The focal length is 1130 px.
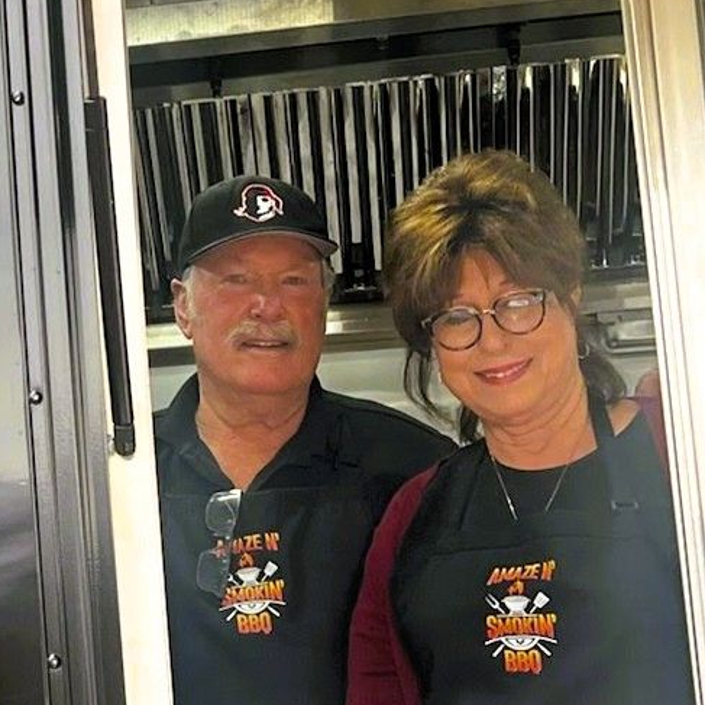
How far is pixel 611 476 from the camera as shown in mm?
2550

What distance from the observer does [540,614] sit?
253cm

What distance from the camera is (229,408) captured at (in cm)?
291

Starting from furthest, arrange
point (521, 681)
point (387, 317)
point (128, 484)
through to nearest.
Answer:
point (387, 317), point (521, 681), point (128, 484)

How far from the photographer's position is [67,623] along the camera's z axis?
1.20 meters

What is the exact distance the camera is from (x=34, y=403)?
47.7 inches

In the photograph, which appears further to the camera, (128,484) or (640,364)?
(640,364)

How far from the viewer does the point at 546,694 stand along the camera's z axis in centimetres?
248

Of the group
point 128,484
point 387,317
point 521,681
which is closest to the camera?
point 128,484

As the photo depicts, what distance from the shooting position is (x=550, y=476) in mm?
2678

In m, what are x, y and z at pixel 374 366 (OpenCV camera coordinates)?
(0.06, 0.04, 3.13)

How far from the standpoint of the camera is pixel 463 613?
102 inches

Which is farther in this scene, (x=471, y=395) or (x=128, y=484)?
(x=471, y=395)

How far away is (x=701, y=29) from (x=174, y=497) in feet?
5.77

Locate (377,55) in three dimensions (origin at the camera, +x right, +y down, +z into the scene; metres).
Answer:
(0.07, -0.80, 3.03)

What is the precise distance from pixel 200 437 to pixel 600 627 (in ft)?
3.56

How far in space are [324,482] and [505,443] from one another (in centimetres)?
48

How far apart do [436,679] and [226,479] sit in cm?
73

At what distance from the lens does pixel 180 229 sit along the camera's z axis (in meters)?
3.16

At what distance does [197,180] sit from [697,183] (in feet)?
6.86

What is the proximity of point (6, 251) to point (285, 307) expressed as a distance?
1726 mm

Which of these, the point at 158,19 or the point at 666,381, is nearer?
the point at 666,381

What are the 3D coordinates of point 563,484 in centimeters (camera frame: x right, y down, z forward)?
(50, 31, 265)
